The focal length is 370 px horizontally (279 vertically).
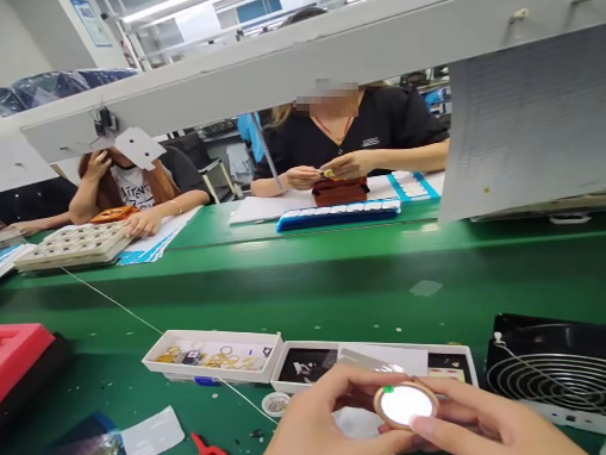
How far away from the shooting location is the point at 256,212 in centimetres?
98.0

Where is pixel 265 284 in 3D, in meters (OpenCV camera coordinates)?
(-0.119, 0.241, 1.145)

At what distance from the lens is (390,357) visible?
1.321 ft

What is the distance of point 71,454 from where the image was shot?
345mm

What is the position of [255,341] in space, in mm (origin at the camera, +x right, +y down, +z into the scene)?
(-62, 198, 462)

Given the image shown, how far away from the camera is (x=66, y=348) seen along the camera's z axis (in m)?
0.534

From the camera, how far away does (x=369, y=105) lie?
1032mm

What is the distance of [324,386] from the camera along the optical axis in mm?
256

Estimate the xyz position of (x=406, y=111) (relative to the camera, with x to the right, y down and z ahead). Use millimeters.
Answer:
(237, -358, 994)

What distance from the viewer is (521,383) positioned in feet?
1.034

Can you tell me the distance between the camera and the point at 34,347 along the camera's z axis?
41.5 centimetres

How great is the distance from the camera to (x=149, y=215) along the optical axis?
1028 millimetres

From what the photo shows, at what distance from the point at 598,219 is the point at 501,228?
13.0cm

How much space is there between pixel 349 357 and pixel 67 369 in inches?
16.59

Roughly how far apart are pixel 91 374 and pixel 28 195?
1266 mm

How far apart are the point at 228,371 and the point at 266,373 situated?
0.050 meters
